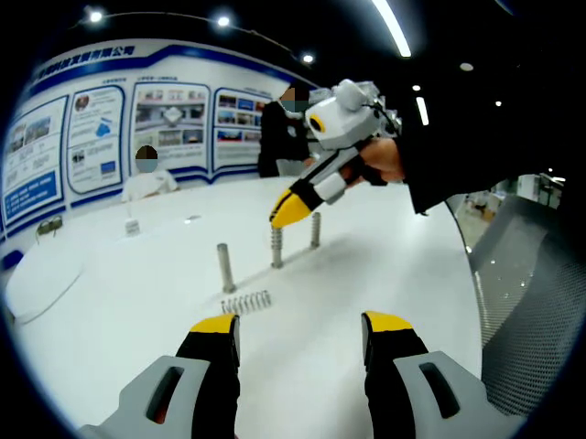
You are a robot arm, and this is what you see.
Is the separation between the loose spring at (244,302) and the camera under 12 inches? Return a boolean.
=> true
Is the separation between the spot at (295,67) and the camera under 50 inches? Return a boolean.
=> false
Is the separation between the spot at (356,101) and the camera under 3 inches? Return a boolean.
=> false
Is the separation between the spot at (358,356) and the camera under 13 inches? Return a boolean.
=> true
